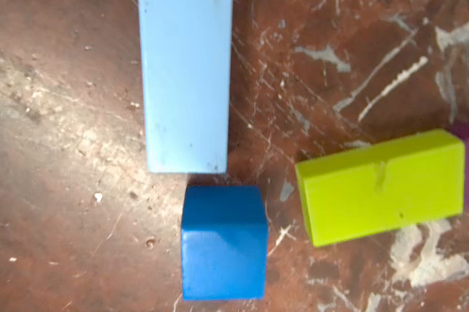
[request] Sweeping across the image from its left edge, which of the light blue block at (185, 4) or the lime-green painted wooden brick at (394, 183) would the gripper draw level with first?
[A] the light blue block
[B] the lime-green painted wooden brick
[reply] A
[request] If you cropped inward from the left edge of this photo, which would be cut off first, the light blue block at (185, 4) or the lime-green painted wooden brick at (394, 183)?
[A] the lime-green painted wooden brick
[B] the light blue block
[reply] B
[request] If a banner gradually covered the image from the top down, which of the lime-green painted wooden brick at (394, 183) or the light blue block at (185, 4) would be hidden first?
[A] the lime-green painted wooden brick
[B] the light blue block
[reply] B
